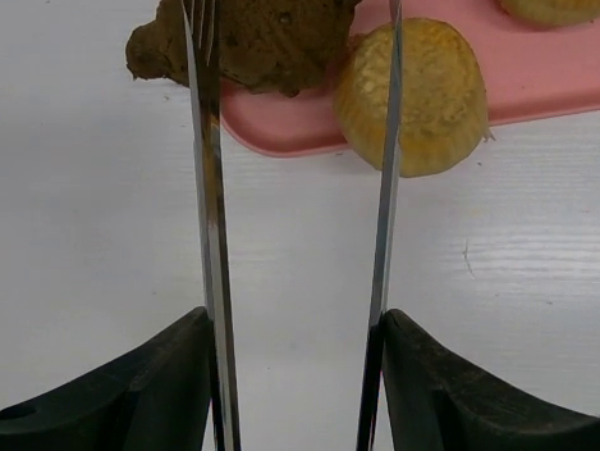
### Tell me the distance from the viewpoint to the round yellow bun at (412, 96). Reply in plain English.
Its depth is about 19.5 centimetres.

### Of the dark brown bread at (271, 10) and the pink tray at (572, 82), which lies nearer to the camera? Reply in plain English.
the dark brown bread

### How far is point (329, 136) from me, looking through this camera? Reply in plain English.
Close to 24.7 centimetres.

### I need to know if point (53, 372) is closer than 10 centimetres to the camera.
no

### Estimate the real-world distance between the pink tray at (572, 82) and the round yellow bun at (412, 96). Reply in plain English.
Close to 9.5 centimetres.

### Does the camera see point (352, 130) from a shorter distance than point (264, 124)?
yes

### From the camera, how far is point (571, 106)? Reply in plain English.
Approximately 23.5 centimetres.

